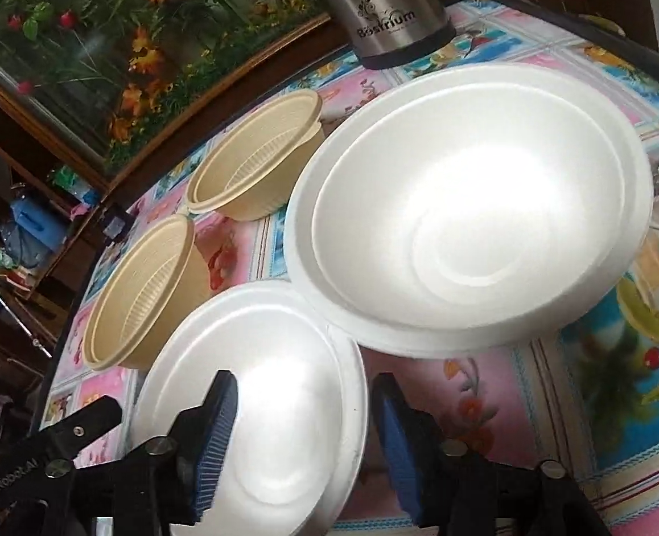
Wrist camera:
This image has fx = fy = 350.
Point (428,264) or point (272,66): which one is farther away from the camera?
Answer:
Point (272,66) is the more distant one.
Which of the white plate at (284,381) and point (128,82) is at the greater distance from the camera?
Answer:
Point (128,82) is the farther one.
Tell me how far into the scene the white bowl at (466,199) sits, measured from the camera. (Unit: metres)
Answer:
Roughly 0.169 m.
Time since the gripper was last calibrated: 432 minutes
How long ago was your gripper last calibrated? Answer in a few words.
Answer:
432 minutes ago
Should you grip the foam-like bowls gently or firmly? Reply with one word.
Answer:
Gently
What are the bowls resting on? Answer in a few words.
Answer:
A colourful patterned tablecloth
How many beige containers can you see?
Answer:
There are two beige containers.
